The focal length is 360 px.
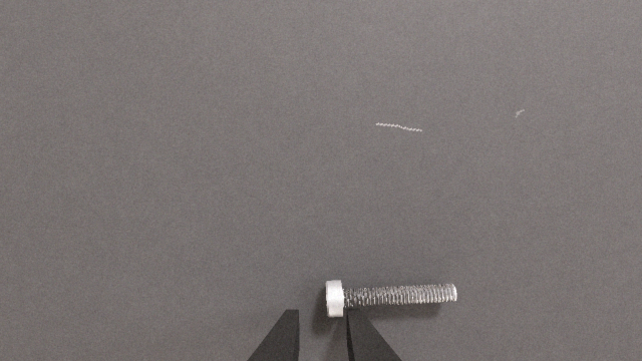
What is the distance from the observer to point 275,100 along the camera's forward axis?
0.366 feet

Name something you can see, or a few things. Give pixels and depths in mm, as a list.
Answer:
- bolt [385,296]: 117 mm

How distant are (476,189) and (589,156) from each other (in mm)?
37

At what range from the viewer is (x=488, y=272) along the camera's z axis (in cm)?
12.4

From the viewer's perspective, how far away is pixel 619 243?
12.3 cm

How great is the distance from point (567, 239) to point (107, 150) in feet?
0.502

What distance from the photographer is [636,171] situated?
0.118m

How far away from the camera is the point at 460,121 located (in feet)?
0.374

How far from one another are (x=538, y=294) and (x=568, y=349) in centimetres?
2.6

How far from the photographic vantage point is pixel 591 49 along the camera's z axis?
11.1 centimetres

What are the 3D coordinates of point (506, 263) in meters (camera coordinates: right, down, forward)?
(0.063, 0.028, 0.123)

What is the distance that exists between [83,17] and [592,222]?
0.173 metres

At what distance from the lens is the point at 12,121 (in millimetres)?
111

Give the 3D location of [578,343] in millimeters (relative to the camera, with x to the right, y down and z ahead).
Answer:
(92, 59, 130)

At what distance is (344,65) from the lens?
110 millimetres
